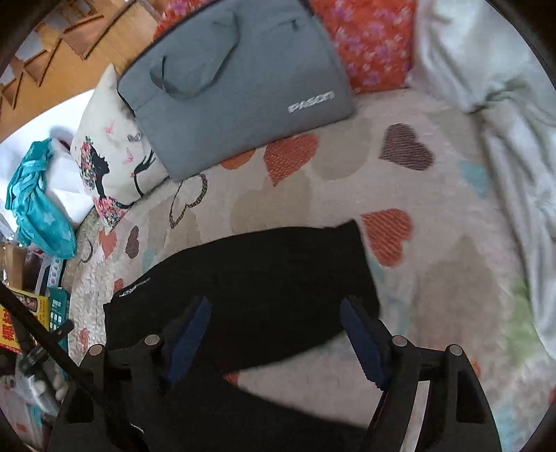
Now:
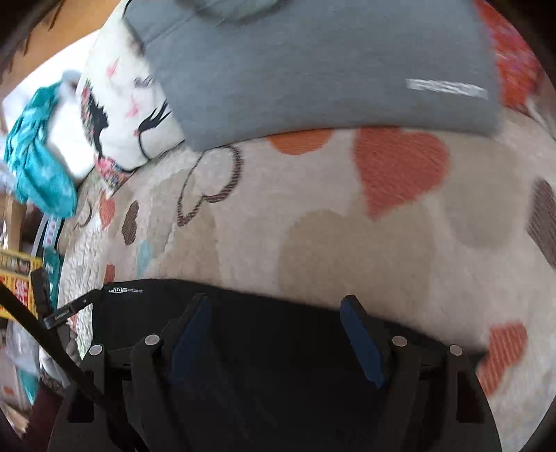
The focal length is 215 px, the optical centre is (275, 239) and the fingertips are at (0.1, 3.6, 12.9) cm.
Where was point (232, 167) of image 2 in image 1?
[202, 184]
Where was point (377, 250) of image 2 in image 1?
[278, 199]
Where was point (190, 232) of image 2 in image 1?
[180, 228]
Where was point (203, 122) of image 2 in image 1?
[179, 161]
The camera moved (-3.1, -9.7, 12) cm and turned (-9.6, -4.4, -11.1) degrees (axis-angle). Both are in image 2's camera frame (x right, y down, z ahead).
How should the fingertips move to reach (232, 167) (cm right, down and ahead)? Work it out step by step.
Match in image 1: (202, 184)
Lens distortion: too large to triangulate
Estimated depth ≈ 22.6 cm
Right of the camera ≈ -4.7 cm
Down from the camera ≈ -8.1 cm
Offset = (right, down, depth) - fingertips = (-4.7, -8.1, 22.6) - (0.1, 3.6, 12.9) = (-4.8, -11.7, 9.7) cm
If I closed now, would that point be between the fingertips? no
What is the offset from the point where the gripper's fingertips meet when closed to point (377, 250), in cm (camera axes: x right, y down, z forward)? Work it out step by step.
Match in image 1: (278, 199)
Lens distortion: small
With the camera's turn undone = (278, 199) rotated by (9.6, 4.4, 11.1) degrees = (307, 163)
Disparity in y = 163 - 250 = -87 px
Pixels from centre = 163 - 239 = -76 px
Depth = (focal length · move down - pixels from centre · move ahead) / disparity = (215 · (-9.7) - (-76) · 12) / (-87) = (-2085.5 - (-912)) / (-87) = -1173.5 / (-87) = 13.5 cm
Right of the camera ≈ 7.0 cm
Down from the camera ≈ 0.7 cm
Offset = (right, down, depth) - fingertips = (7.0, 0.7, 13.5) - (0.1, 3.6, 12.9) = (6.9, -2.9, 0.6) cm
If I closed now, would that point be between the fingertips? no
